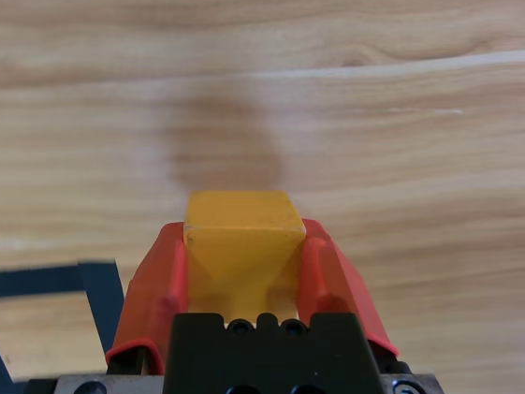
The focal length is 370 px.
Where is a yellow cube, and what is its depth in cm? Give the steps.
Pixel: (242, 235)
Edges: (187, 256), (299, 256)
Size in the image = 299 - 187 = 112 px
True size ~ 3.9 cm
Depth = focal length * true size / size in the image = 370 * 3.9 / 112 = 12.9 cm
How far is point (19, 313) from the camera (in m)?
0.20
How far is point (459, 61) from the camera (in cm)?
15.3
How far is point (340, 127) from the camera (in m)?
0.16
